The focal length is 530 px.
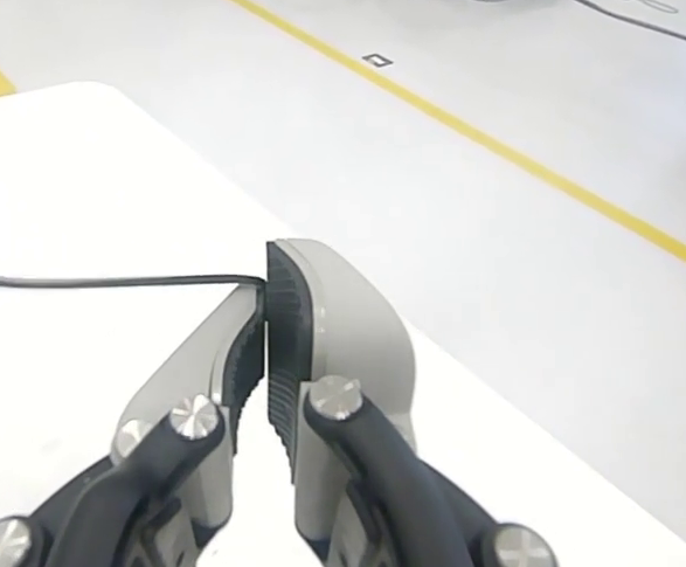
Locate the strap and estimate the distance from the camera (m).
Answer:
(103, 281), 0.442 m

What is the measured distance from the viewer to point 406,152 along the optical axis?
6.750 ft

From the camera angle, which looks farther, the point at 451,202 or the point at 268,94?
the point at 268,94

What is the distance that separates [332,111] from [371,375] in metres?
2.182

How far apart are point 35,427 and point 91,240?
20.0cm

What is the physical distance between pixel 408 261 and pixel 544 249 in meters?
0.500

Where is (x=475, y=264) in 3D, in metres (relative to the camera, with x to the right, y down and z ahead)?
(0.392, -0.061, 1.694)

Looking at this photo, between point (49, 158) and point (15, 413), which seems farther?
point (49, 158)

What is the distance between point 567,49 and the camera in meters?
3.190

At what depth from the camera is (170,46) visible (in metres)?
2.274

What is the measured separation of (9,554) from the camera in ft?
0.221

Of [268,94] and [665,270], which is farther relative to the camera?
[268,94]

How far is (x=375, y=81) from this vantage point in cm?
244.1

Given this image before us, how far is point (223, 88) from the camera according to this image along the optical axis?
2105mm

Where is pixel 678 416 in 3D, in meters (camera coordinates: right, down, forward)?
(0.816, 0.329, 1.455)

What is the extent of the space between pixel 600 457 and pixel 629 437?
115 mm

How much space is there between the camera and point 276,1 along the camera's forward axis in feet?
9.470

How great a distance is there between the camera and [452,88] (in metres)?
2.555
